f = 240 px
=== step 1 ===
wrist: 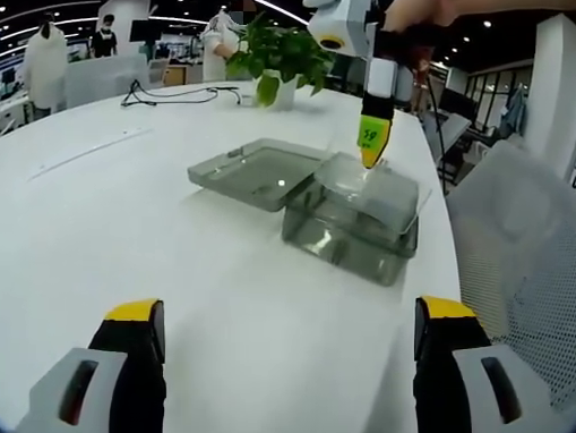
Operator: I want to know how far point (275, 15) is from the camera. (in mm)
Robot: About 3838 mm from the camera.
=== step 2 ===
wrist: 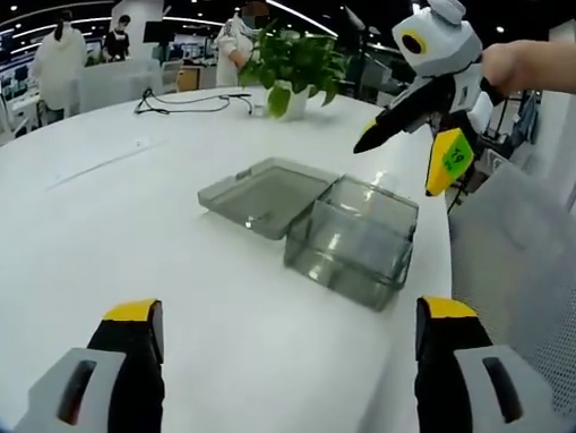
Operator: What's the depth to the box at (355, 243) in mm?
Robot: 243 mm.
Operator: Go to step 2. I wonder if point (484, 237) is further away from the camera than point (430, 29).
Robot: Yes.
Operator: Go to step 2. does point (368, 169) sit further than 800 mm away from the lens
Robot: No.
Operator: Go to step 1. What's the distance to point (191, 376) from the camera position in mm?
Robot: It's roughly 111 mm from the lens.
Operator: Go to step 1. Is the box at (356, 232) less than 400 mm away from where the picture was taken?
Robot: Yes.
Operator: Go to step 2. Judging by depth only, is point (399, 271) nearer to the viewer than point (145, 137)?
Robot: Yes.
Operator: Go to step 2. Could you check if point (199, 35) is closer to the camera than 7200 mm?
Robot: Yes.
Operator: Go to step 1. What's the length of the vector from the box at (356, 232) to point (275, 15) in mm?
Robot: ~5700 mm
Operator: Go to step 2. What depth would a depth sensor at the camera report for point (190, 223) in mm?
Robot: 268 mm, roughly.
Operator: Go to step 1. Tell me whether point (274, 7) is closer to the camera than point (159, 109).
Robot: No.
